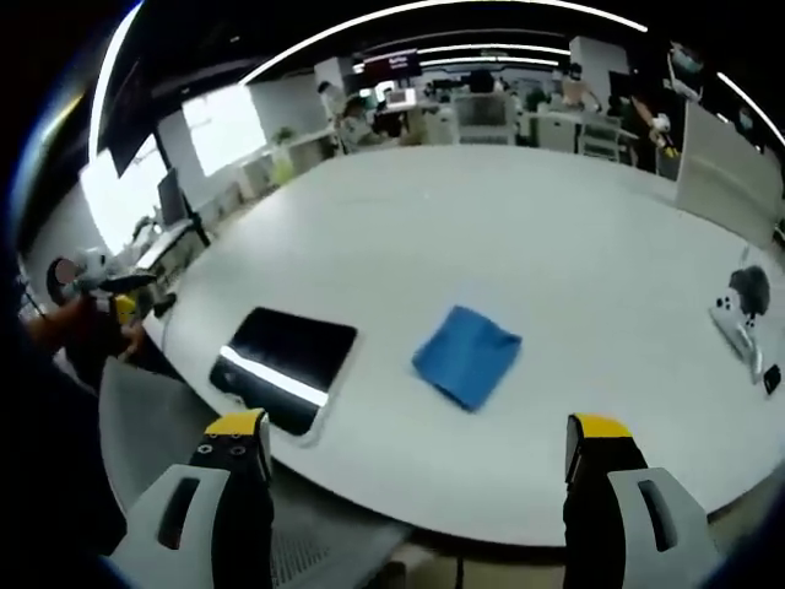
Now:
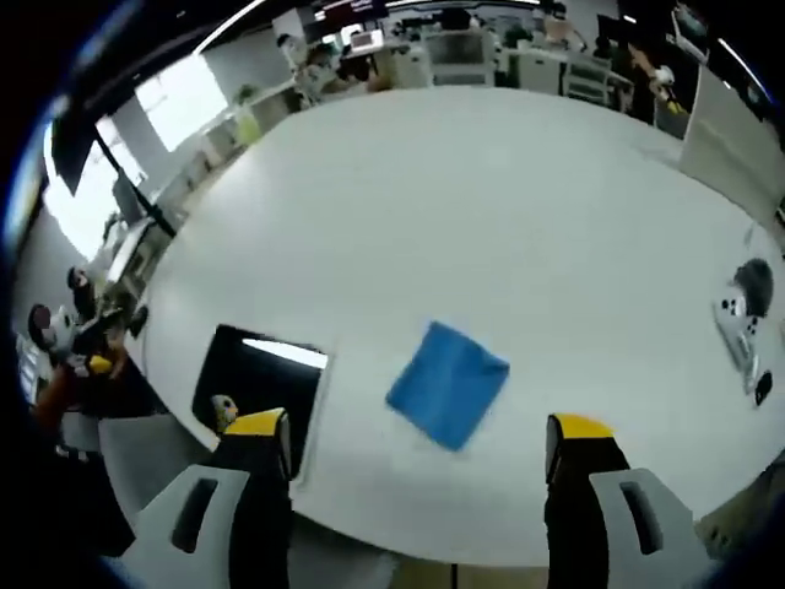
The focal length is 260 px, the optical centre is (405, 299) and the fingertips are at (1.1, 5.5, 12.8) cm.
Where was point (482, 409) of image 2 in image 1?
[498, 375]
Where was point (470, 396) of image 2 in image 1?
[487, 364]
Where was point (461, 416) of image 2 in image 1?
[479, 381]
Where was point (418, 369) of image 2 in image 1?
[441, 340]
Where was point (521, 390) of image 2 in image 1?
[536, 366]
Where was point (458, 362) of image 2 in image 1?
[477, 336]
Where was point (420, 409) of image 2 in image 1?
[440, 373]
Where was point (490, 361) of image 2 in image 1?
[504, 334]
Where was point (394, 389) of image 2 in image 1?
[418, 353]
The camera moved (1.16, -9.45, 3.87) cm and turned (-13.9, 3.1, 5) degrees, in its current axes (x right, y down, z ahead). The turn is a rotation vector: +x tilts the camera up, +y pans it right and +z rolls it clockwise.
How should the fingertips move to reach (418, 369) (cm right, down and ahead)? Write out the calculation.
Match in image 1: (441, 340)
Lens distortion: small
With the camera's turn undone = (441, 340) rotated by (13.9, -3.1, -5) degrees = (427, 274)
Shift in y = 274 - 369 = -95 px
Pixels from centre = 274 - 299 = -25 px
Depth = (focal length * move down - pixels from centre * move ahead) / shift = (260 * (-9.45) - (-25) * 3.87) / (-95) = (-2457 - (-96.75)) / (-95) = -2360.25 / (-95) = 24.8 cm
Right of the camera: about 1.3 cm
Down from the camera: about 6.9 cm
Offset = (right, down, depth) - fingertips = (1.3, 6.9, 24.8) - (1.1, 5.5, 12.8) = (0.2, 1.4, 12.0) cm
Between the fingers? no
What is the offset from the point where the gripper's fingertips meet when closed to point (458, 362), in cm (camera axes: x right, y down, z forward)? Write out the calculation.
Match in image 1: (477, 336)
Lens distortion: small
With the camera's turn undone = (477, 336) rotated by (13.9, -3.1, -5) degrees = (462, 267)
Shift in y = 267 - 362 = -95 px
Pixels from centre = 267 - 299 = -32 px
Depth = (focal length * move down - pixels from centre * move ahead) / shift = (260 * (-9.45) - (-32) * 3.87) / (-95) = (-2457 - (-123.84)) / (-95) = -2333.16 / (-95) = 24.6 cm
Right of the camera: about 5.2 cm
Down from the camera: about 6.2 cm
Offset = (right, down, depth) - fingertips = (5.2, 6.2, 24.6) - (1.1, 5.5, 12.8) = (4.1, 0.7, 11.8) cm
Between the fingers? no
